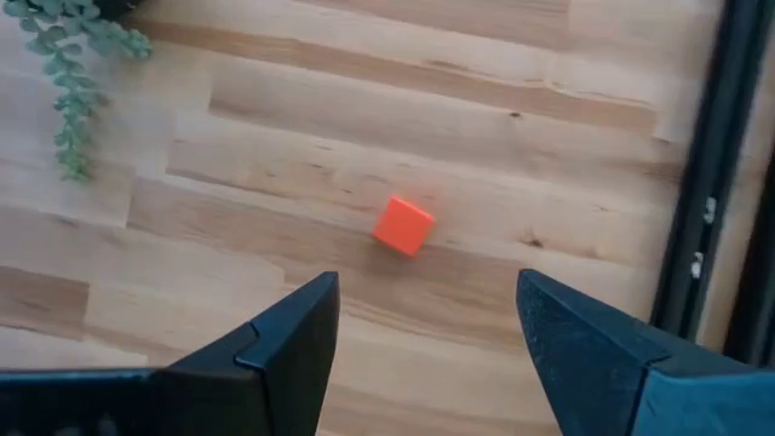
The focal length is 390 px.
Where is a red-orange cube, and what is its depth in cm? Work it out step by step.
Location: (402, 230)
Edge pixels: (383, 215), (426, 238)
Apparent span = sqrt((426 - 383)^2 + (238 - 215)^2) = 49 px
True span: about 3.1 cm
Depth = focal length * true span / apparent span = 390 * 3.1 / 49 = 24.7 cm
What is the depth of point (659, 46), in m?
0.275
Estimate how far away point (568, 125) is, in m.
0.278
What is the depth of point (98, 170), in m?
0.282
